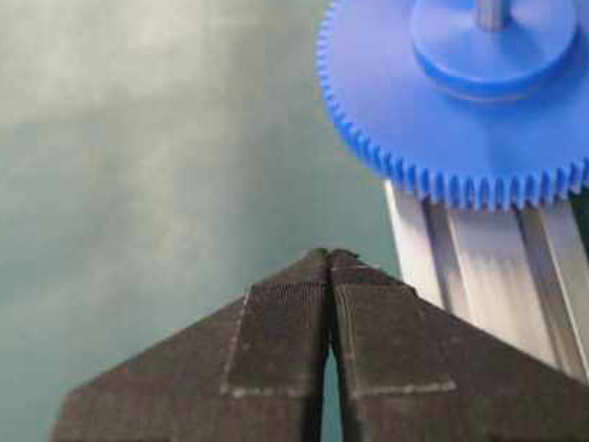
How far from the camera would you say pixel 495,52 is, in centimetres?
roughly 29.7 centimetres
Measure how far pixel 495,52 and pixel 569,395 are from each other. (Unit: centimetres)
roughly 22.0 centimetres
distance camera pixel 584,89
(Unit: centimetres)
roughly 29.3 centimetres
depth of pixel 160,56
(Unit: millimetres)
roughly 409 millimetres
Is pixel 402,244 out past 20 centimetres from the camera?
yes
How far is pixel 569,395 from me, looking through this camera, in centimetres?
roughly 9.2 centimetres
